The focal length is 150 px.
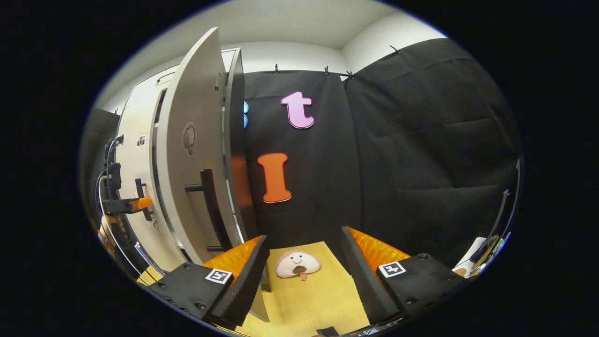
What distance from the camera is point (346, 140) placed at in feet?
1.187

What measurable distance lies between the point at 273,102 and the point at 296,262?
38.5 centimetres

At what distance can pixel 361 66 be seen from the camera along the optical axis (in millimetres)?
437

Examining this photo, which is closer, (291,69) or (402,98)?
(402,98)

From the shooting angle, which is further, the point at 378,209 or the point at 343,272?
the point at 378,209

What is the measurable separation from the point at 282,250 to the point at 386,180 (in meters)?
0.316

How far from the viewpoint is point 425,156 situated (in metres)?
0.223

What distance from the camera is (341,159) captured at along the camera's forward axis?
1.185 ft

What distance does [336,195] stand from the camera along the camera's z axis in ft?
1.186

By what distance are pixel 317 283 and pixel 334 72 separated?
0.594 meters

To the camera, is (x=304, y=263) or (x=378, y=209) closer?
(x=304, y=263)

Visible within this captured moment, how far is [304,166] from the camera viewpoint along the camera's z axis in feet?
1.130

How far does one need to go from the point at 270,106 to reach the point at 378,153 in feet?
0.952

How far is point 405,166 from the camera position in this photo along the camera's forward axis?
268mm

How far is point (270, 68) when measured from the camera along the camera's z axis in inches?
12.55

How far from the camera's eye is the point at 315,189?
351 millimetres

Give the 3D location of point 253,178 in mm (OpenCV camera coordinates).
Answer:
(-104, 15, 322)

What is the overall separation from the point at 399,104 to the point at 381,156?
150 millimetres

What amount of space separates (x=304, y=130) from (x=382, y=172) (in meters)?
0.219

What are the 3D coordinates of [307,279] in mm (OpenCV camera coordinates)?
(12, 222, 206)

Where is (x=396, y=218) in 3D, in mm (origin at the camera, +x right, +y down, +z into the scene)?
(232, 128, 294)
